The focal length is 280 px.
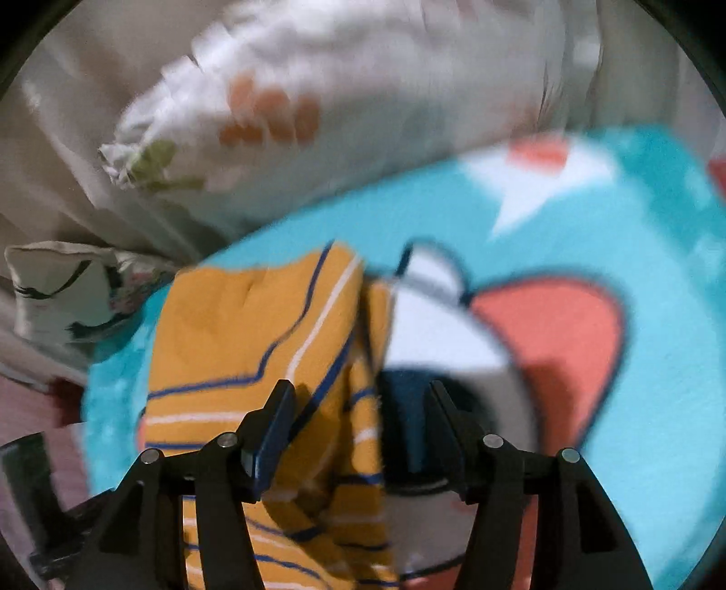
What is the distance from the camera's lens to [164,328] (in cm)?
21.0

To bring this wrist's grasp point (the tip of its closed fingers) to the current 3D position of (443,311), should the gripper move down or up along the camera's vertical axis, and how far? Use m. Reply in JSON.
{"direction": "up", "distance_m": 0.036}

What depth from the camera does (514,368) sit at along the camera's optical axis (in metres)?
0.143

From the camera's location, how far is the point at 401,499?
13.6 cm

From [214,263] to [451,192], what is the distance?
272 millimetres

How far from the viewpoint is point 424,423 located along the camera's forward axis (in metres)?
0.152

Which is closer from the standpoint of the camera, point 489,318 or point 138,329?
point 489,318

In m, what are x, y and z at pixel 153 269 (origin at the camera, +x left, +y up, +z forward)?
(0.333, 0.067, 0.359)

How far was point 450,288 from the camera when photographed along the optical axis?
0.179m

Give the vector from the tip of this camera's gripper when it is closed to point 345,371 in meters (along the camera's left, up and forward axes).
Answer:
(0.008, 0.006, 0.012)

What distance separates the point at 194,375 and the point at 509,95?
1.114 feet

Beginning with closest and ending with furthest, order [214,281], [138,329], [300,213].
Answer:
[214,281], [300,213], [138,329]

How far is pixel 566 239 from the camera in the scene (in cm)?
15.2

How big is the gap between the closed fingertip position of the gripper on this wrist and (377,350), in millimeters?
45

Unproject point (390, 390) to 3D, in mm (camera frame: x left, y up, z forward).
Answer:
(-19, -49, 167)

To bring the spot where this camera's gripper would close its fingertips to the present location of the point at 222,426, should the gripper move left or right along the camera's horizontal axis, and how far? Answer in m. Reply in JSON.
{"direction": "left", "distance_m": 0.081}

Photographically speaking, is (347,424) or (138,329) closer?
(347,424)

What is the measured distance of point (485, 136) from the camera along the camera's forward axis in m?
0.208

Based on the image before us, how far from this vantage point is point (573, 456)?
2.34 inches

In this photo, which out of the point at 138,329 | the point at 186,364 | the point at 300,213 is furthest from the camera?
the point at 138,329

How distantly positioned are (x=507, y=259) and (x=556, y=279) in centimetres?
3.7

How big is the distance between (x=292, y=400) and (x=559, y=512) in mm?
105

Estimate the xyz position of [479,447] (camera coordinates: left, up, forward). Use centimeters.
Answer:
(-3.6, -4.1, 7.2)

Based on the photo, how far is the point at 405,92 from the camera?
163mm

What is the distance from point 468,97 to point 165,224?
15.99 inches

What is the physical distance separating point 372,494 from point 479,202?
21.0 cm

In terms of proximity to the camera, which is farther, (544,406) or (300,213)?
(300,213)
